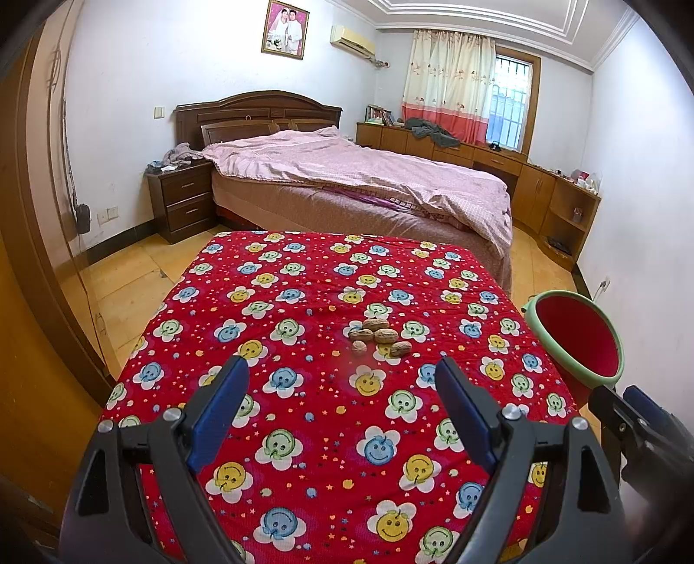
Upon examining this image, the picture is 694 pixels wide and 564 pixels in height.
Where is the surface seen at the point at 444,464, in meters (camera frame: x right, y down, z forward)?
(0.090, 0.160, 0.189)

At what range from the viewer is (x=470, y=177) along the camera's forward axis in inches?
67.00

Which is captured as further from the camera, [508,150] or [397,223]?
[508,150]

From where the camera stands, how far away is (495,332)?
342 mm

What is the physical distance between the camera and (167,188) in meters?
1.385

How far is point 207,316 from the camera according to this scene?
1.052 ft

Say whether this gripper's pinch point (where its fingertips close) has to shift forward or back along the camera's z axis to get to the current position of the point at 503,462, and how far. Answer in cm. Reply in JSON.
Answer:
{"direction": "back", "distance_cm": 8.1}

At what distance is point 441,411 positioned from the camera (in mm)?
237

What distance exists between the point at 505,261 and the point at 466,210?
24.8 centimetres

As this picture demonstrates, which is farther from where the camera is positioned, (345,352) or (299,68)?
(299,68)

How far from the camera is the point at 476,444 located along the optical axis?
0.069 metres

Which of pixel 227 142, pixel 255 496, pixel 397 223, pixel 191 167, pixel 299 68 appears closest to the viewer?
pixel 255 496

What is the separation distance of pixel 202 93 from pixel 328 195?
1.571 metres

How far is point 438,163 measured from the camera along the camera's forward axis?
2.127 m

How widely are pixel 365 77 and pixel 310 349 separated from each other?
407.8cm

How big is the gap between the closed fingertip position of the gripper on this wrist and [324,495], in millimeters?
137

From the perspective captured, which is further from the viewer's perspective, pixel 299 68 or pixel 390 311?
pixel 299 68

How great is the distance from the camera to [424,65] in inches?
102.49

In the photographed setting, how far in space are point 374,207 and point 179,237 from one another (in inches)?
54.86

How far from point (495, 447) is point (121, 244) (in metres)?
2.272

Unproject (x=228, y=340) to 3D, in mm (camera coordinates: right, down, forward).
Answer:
(-137, 64, 292)

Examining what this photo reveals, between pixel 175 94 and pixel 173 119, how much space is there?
0.685ft

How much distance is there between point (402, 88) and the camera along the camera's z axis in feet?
9.844

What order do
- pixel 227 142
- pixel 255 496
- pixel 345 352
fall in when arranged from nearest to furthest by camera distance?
pixel 255 496 < pixel 345 352 < pixel 227 142

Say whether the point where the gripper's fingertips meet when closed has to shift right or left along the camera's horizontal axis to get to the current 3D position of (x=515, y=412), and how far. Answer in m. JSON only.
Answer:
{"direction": "right", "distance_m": 0.056}

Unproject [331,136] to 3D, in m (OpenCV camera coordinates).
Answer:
(-0.138, -1.644, 2.601)

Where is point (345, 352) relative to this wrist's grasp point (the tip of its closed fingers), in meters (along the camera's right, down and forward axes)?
(0.002, 0.040, 0.166)
